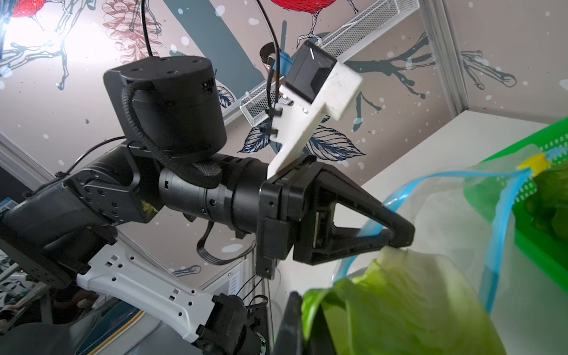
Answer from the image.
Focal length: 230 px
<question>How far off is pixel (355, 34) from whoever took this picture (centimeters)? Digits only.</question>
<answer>54.4</answer>
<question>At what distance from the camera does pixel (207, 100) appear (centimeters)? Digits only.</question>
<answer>17.2</answer>
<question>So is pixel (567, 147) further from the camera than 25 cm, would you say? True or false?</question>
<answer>true</answer>
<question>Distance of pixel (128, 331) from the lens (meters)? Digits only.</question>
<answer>0.745</answer>
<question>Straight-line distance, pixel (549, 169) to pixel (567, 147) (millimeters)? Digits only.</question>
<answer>98</answer>
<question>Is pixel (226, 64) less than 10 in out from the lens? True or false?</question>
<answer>false</answer>
